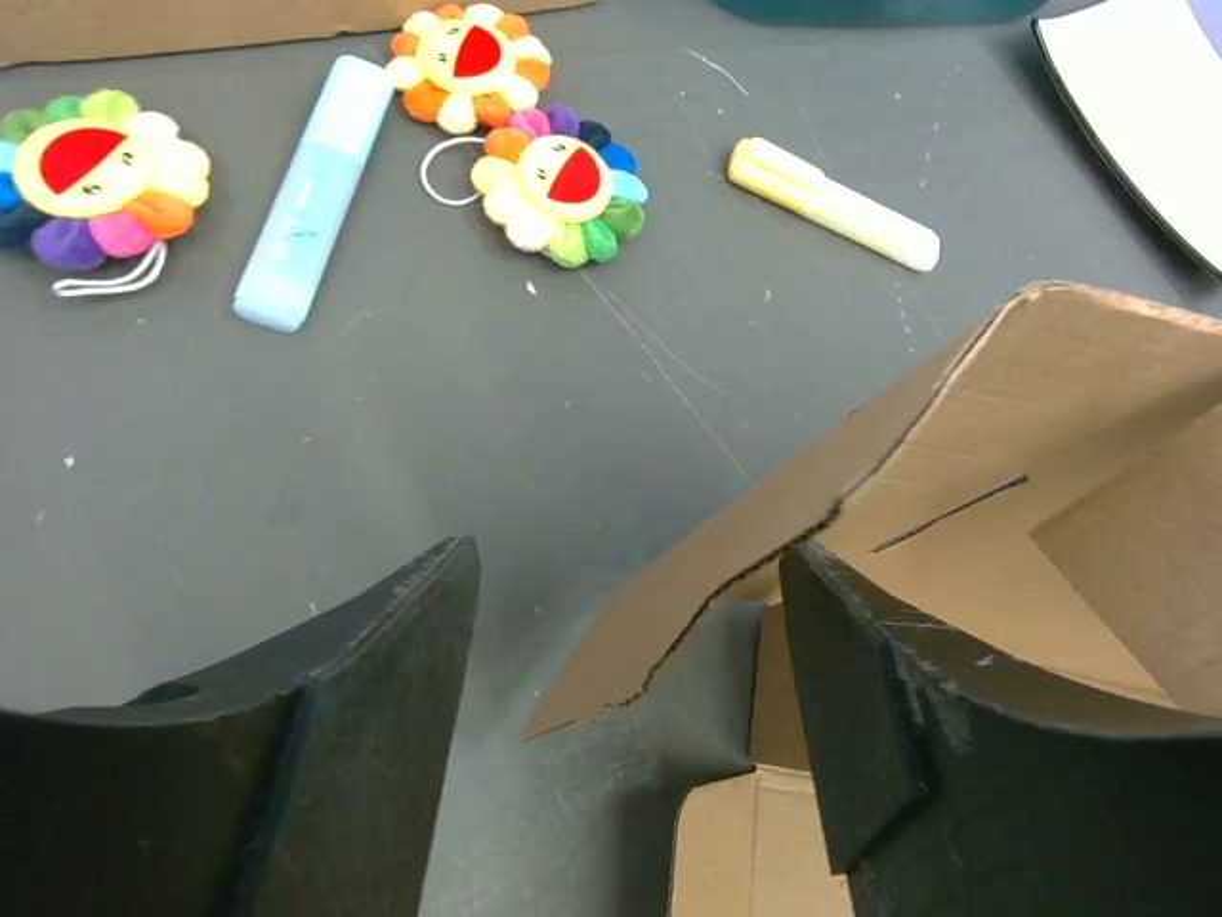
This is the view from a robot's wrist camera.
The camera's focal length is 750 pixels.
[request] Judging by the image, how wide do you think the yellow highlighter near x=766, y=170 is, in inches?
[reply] 0.9
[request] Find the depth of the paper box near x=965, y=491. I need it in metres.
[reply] 0.179
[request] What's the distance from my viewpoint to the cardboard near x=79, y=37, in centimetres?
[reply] 26.0
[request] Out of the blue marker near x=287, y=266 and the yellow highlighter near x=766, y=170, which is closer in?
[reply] blue marker
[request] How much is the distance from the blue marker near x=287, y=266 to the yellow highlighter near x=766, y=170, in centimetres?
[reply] 22.1
